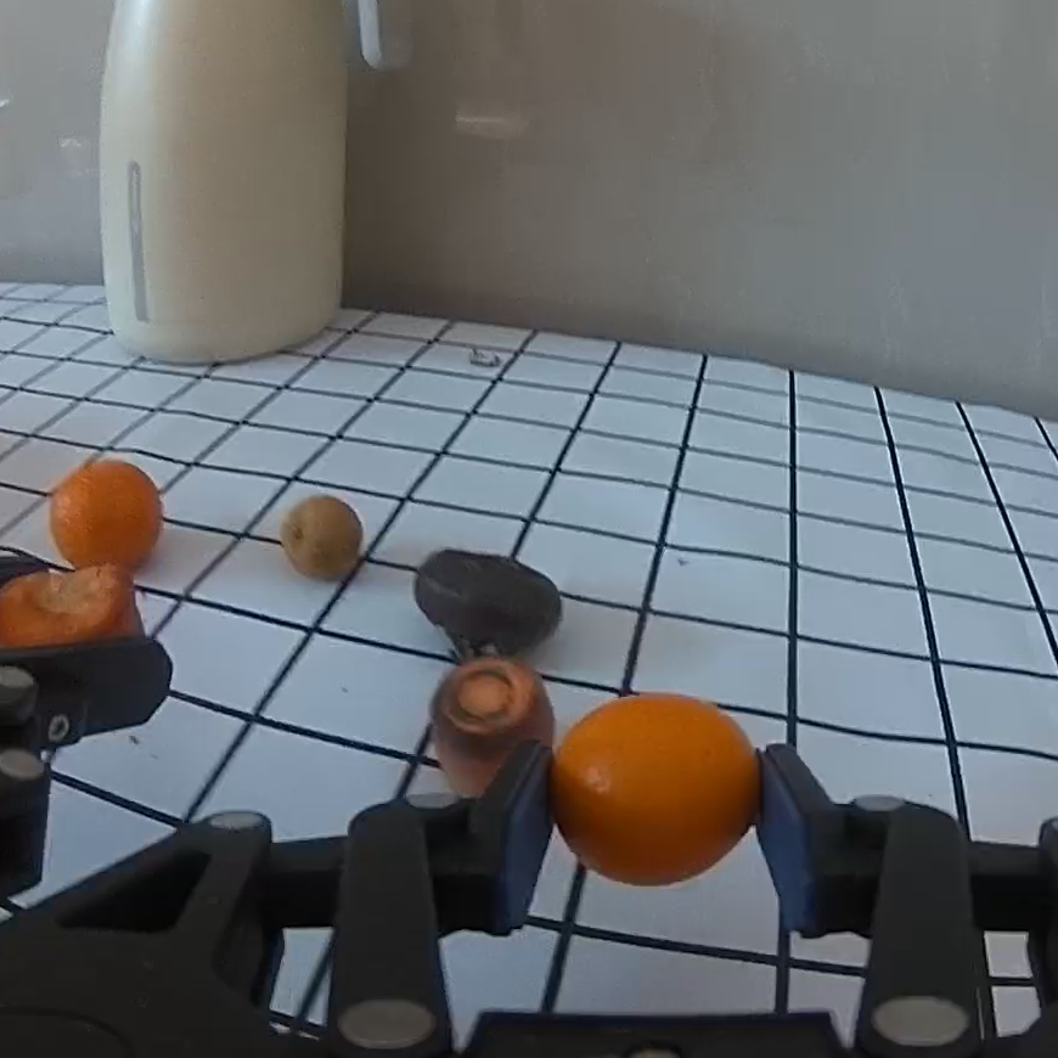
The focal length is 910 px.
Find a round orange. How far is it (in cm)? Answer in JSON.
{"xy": [654, 780], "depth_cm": 13.3}
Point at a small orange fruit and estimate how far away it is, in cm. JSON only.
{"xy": [54, 605], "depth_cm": 15.7}
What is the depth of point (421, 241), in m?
0.503
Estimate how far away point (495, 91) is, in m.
0.455
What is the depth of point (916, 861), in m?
0.083
